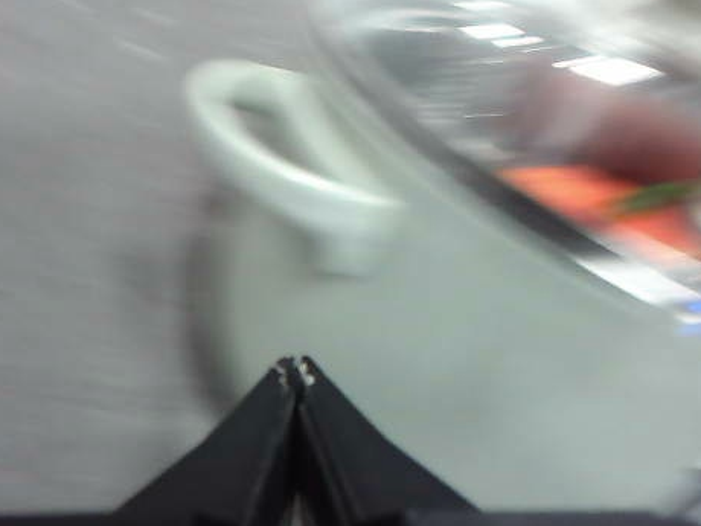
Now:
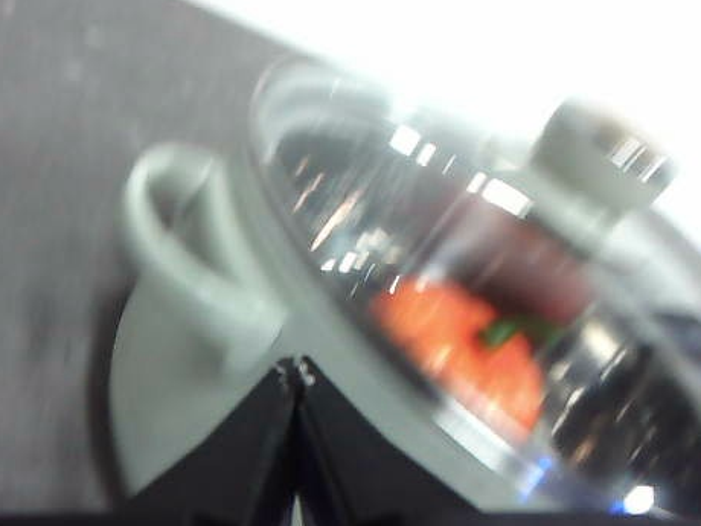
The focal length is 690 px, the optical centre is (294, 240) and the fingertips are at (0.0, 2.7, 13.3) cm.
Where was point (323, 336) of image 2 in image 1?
[452, 214]
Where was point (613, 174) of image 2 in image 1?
out of view
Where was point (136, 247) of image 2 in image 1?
[213, 150]
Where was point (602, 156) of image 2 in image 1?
out of view
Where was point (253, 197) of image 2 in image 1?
[339, 88]
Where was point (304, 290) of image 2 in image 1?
[420, 169]
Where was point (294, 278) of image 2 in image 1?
[406, 158]
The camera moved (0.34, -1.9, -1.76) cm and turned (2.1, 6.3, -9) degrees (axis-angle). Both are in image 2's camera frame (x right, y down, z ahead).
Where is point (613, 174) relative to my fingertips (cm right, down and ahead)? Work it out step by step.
In image 1: out of view, so can't triangulate
Depth by eye ≈ 22.7 cm
Right of the camera = (x - centre x) × depth / focal length = (613 - 294) × 22.7 / 690 = 10.5 cm
Down from the camera = (y - centre y) × depth / focal length = (174 - 240) × 22.7 / 690 = -2.2 cm
Offset = (right, down, depth) - fingertips = (10.5, -2.2, 22.7) - (0.0, 2.7, 13.3) = (10.5, -4.9, 9.4) cm
Between the fingers? no
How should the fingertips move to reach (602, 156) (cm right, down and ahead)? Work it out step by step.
In image 1: out of view, so can't triangulate
Depth by eye ≈ 22.9 cm
Right of the camera = (x - centre x) × depth / focal length = (602 - 294) × 22.9 / 690 = 10.2 cm
Down from the camera = (y - centre y) × depth / focal length = (156 - 240) × 22.9 / 690 = -2.8 cm
Offset = (right, down, depth) - fingertips = (10.2, -2.8, 22.9) - (0.0, 2.7, 13.3) = (10.2, -5.5, 9.6) cm
Between the fingers? no
